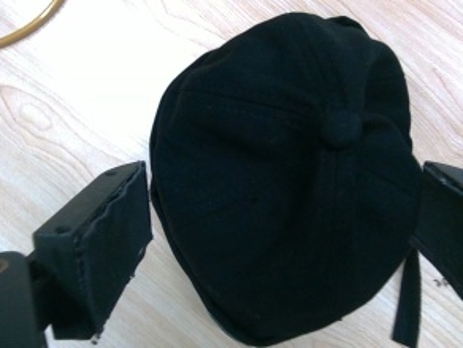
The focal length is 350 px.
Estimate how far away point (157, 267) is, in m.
0.23
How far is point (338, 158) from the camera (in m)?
0.14
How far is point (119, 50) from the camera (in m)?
0.25
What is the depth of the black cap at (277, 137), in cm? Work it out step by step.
Real span ~ 14.9 cm
Endpoints: (236, 36), (349, 312)
Span in the image = sqrt((349 - 236)**2 + (312 - 36)**2) = 298 px
Depth = focal length * real span / span in the image = 350 * 14.9 / 298 = 17.5 cm
